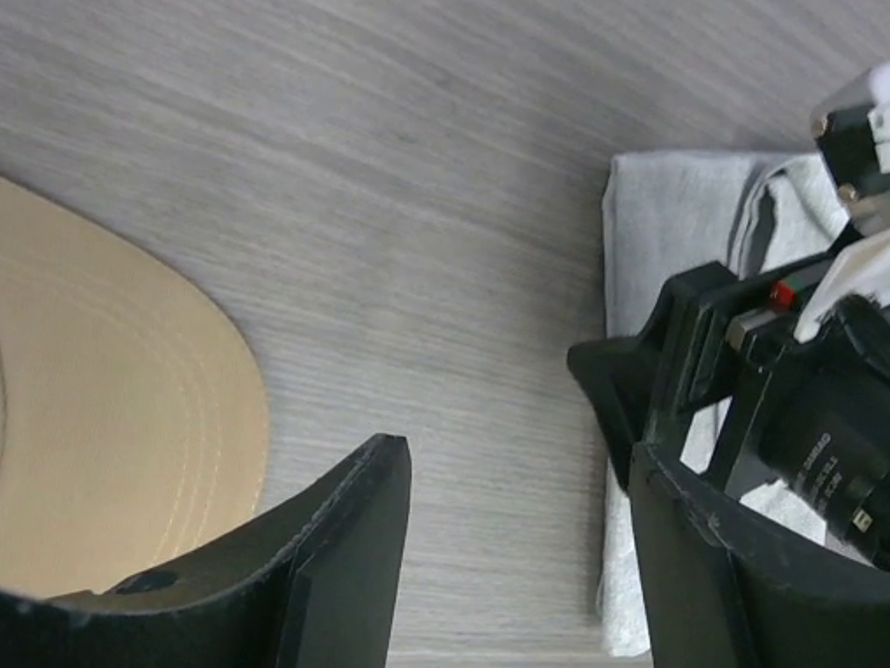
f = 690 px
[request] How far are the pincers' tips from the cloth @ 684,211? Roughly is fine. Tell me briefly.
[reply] The straight-line distance between the gripper tips and the cloth @ 684,211 is 229 millimeters.
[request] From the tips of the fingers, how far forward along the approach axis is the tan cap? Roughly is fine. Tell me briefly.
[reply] Looking down the gripper's axis, the fingertips are behind the tan cap by 52 millimeters.
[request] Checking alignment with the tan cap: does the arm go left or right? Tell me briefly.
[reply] With respect to the fingers, the tan cap is located on the left.
